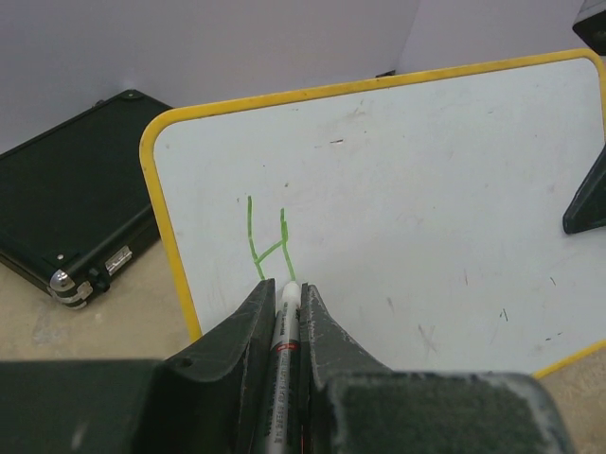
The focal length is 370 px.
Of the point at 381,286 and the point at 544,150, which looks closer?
the point at 381,286

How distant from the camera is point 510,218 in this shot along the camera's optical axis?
0.770 feet

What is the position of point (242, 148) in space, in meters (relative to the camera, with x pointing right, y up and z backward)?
(-0.032, 0.040, -0.178)

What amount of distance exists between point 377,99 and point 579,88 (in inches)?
6.00

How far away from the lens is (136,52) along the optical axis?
53.0 cm

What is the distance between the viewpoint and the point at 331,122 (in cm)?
19.2

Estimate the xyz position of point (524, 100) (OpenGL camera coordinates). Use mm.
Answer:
(136, 82, -231)

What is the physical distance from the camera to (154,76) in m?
0.569

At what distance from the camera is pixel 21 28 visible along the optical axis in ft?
1.439

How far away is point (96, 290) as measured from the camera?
0.400 m

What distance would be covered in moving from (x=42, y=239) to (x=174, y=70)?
0.339 m

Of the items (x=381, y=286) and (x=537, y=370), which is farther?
(x=537, y=370)

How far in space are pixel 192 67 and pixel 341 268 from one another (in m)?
0.529

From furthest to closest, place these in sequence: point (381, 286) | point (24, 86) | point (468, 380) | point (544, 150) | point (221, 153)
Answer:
1. point (24, 86)
2. point (544, 150)
3. point (381, 286)
4. point (221, 153)
5. point (468, 380)

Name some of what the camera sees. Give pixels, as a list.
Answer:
- marker (286, 326)

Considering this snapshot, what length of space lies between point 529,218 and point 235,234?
19.0cm

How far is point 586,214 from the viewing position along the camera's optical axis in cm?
24.4

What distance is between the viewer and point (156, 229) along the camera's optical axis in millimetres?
449
